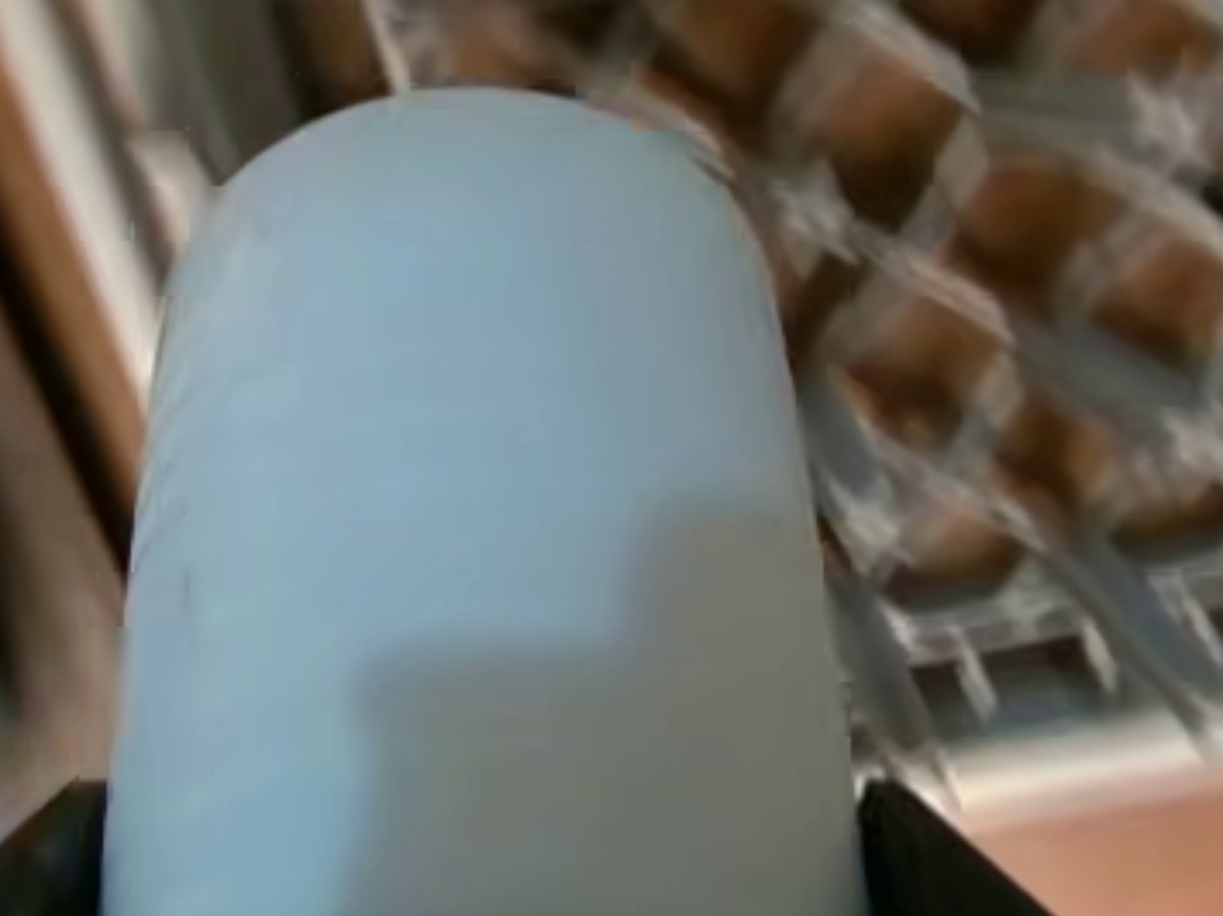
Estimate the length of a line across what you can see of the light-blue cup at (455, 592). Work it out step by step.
Real span ≈ 5.8 cm
Opposite edges: (129, 592), (825, 592)
Span in pixels = 825 − 129 = 696 px
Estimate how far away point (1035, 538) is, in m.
0.263
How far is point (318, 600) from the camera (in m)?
0.080
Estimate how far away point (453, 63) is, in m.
0.247
